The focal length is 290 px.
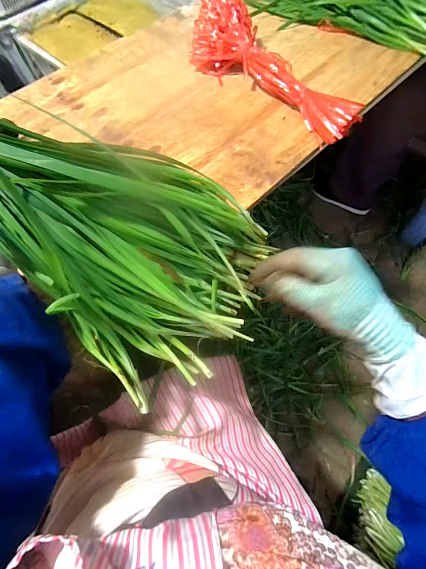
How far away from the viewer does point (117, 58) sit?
0.536m

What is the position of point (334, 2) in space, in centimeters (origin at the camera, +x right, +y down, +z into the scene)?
(23.3, -53.8, 54.7)

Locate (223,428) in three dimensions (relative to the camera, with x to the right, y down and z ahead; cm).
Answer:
(1.4, 19.2, 39.9)

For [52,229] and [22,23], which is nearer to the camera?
[52,229]

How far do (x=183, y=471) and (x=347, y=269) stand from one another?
0.267 metres

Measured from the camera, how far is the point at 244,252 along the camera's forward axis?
0.349 meters

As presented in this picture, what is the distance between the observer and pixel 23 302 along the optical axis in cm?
25.6

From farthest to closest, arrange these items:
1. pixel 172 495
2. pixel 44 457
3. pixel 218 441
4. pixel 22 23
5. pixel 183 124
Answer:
pixel 22 23 > pixel 183 124 > pixel 218 441 > pixel 172 495 > pixel 44 457

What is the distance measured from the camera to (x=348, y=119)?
0.398 meters

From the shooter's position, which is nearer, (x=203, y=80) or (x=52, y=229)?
(x=52, y=229)

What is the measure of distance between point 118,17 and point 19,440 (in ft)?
4.440

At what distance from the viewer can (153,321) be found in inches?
12.14

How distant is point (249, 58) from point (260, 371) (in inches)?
29.03

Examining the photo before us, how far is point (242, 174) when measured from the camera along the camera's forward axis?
406 mm

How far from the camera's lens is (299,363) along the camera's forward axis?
89.6cm

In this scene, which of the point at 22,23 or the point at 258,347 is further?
the point at 22,23

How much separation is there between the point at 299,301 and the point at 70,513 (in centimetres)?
31.9

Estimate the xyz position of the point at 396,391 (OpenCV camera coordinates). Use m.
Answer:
(0.157, 0.091, 0.255)

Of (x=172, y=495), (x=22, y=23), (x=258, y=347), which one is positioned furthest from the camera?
(x=22, y=23)

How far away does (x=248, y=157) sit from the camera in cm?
41.8

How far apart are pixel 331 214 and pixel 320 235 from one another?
0.140 metres

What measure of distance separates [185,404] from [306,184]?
1.035m

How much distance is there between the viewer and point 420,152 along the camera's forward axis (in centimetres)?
107.4
